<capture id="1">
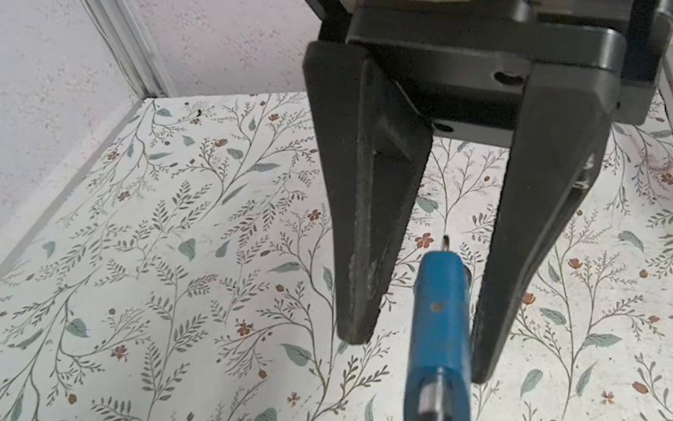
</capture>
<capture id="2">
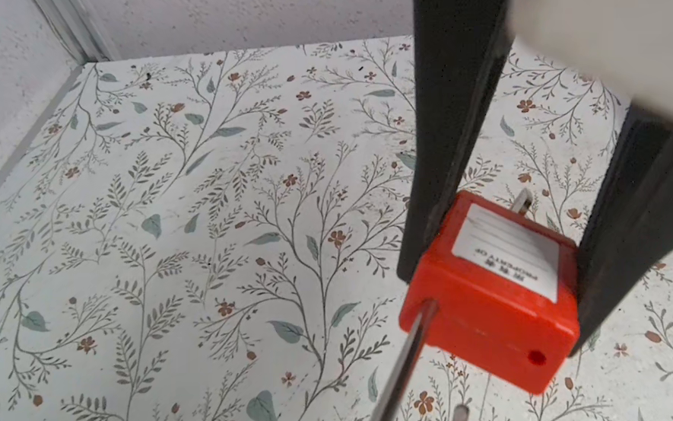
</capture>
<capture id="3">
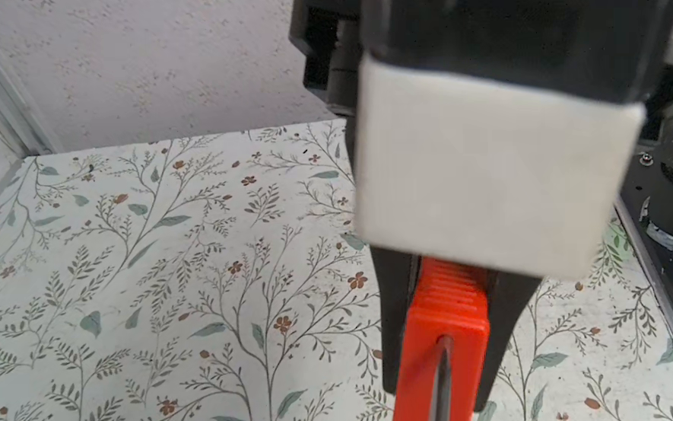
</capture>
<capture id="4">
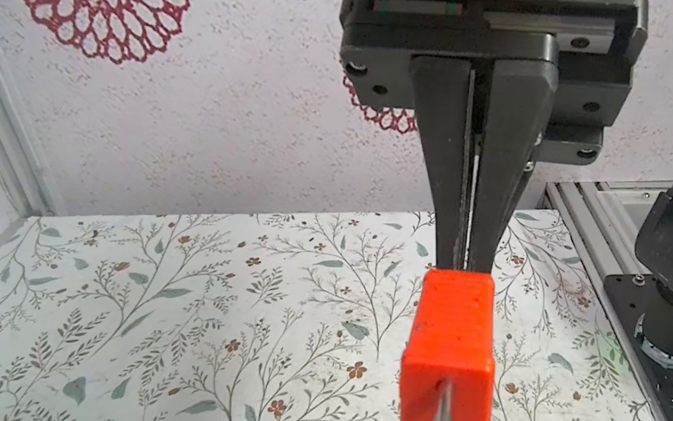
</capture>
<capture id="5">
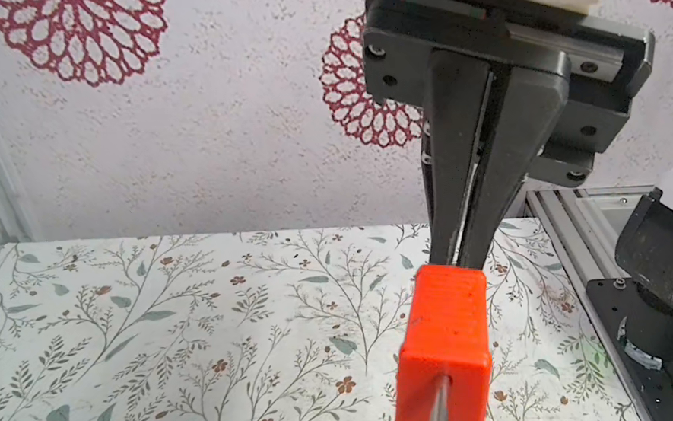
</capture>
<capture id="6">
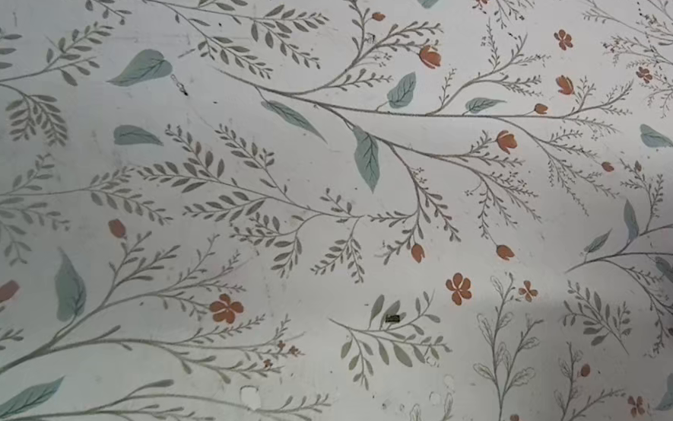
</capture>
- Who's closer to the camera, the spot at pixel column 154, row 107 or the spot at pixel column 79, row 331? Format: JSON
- {"answer": "spot at pixel column 79, row 331"}
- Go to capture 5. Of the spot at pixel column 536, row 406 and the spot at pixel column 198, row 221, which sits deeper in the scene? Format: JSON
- {"answer": "spot at pixel column 198, row 221"}
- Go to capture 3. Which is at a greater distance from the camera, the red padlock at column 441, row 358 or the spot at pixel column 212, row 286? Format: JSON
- {"answer": "spot at pixel column 212, row 286"}
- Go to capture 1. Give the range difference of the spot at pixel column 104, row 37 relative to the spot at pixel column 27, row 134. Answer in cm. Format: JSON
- {"answer_cm": 10.7}
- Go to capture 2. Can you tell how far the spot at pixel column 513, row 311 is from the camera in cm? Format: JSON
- {"answer_cm": 10.5}
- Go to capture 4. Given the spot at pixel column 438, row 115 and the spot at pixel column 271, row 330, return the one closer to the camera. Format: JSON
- {"answer": "spot at pixel column 438, row 115"}
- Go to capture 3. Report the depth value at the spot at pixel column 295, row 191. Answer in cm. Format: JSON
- {"answer_cm": 58.9}
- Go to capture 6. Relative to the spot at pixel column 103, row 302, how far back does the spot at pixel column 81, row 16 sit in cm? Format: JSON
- {"answer_cm": 5.3}
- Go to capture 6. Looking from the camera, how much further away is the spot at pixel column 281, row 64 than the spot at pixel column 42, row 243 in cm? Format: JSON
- {"answer_cm": 5.8}
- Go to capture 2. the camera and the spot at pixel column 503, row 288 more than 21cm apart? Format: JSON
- {"answer": false}
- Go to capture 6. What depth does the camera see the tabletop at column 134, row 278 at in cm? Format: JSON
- {"answer_cm": 26.6}
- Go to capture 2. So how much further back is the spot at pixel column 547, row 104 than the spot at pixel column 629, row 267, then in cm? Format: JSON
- {"answer_cm": 39.7}
